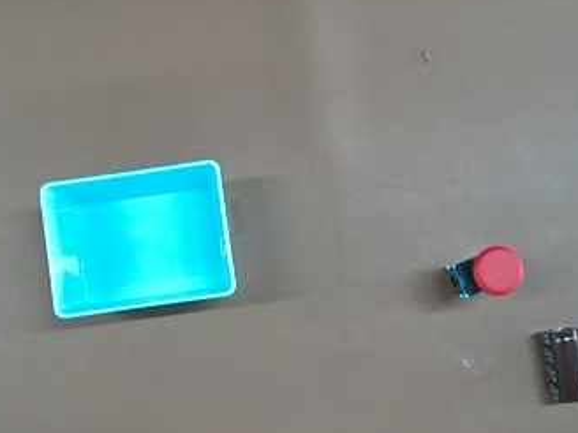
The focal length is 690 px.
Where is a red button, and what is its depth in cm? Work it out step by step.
Position in the image: (499, 266)
Endpoints: (473, 270), (524, 270)
Apparent size = 524 − 473 = 51 px
Actual size ≈ 3.9 cm
Depth = focal length × actual size / apparent size = 690 × 3.9 / 51 = 52.8 cm
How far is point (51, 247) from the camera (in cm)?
54.3
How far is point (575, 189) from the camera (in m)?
0.60
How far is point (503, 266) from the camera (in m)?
0.52
